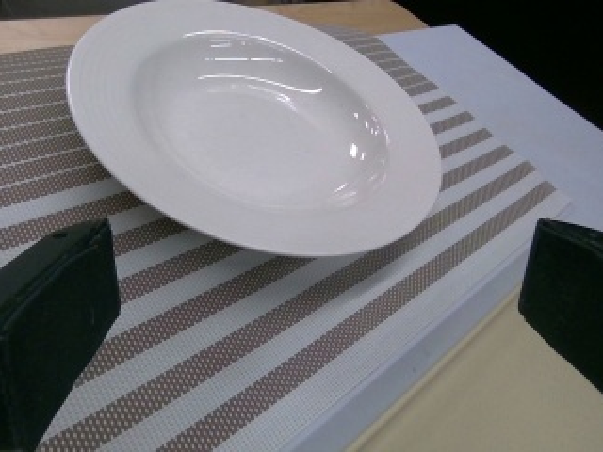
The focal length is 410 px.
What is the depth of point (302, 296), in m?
0.200
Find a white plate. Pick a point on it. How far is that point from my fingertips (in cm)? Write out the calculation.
Where the fingertips would meet: pixel (311, 233), depth ≈ 11.2 cm
White plate: pixel (249, 125), depth ≈ 26.3 cm
Forward = object depth - fingertip depth = 26.3 - 11.2 = 15.1 cm
Right of the fingertips ≈ -2.6 cm
Down from the fingertips ≈ -6.7 cm
Straight-line distance = √(forward² + right² + down²) = √(15.1² + (-2.6)² + (-6.7)²) = 16.7 cm
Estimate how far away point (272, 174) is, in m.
0.244
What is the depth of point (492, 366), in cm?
20.4
